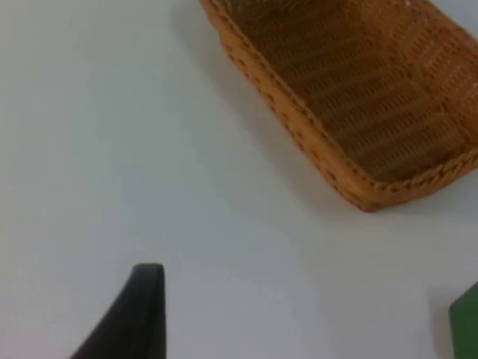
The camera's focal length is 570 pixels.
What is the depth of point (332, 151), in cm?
44.0
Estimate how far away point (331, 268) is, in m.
0.452
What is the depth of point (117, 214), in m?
0.467
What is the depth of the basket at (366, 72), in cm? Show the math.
True size ≈ 18.2 cm
Edges: (277, 117), (427, 1)
Apparent size = √((427 − 277)² + (117 − 1)²) = 190 px
Distance from the camera = focal length × true size ÷ apparent size = 570 × 18.2 ÷ 190 = 54.6 cm
